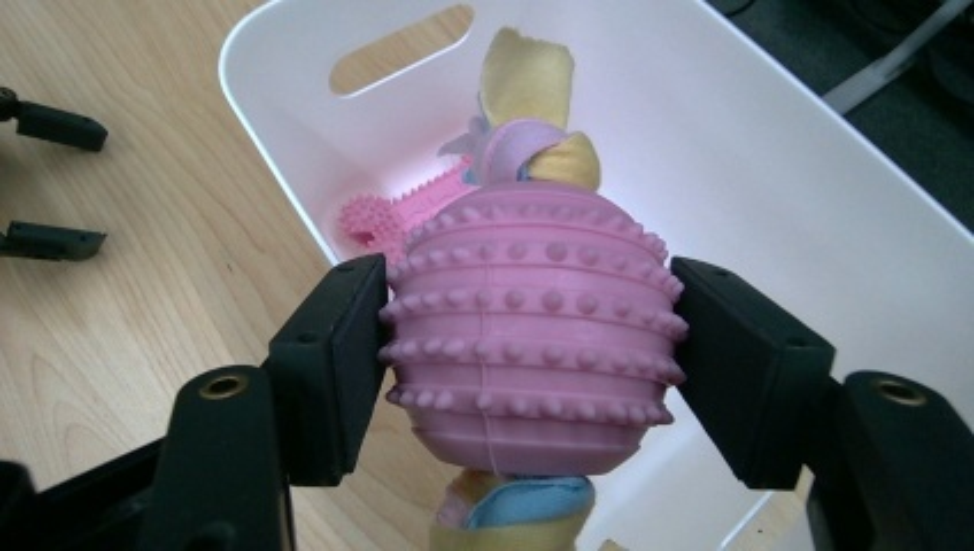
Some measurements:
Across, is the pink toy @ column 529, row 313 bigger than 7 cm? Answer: No.
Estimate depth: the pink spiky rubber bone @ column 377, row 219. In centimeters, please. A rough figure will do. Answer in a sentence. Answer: The pink spiky rubber bone @ column 377, row 219 sits 28 cm from the camera.
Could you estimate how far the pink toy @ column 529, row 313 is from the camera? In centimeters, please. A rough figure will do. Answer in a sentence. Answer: The depth of the pink toy @ column 529, row 313 is 7 cm.
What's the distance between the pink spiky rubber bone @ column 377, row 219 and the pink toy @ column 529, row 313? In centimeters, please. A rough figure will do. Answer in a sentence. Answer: Between the pink spiky rubber bone @ column 377, row 219 and the pink toy @ column 529, row 313, the distance is 22 cm.
